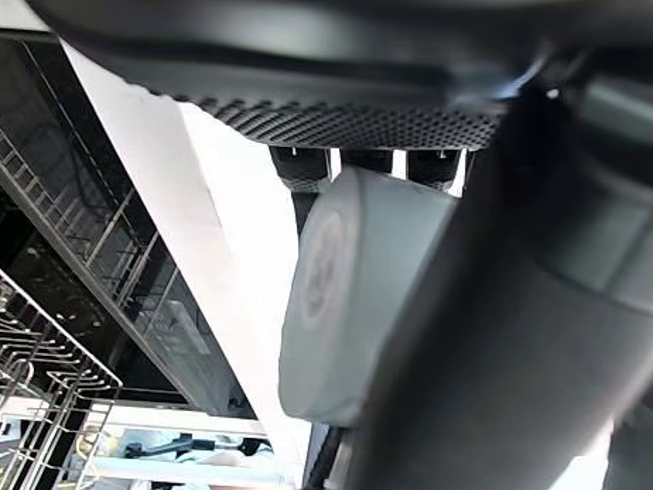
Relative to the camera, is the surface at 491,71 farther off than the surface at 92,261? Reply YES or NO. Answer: NO
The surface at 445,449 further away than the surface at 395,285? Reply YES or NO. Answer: NO
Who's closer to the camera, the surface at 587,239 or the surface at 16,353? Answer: The surface at 587,239
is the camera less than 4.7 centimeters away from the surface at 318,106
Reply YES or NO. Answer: NO
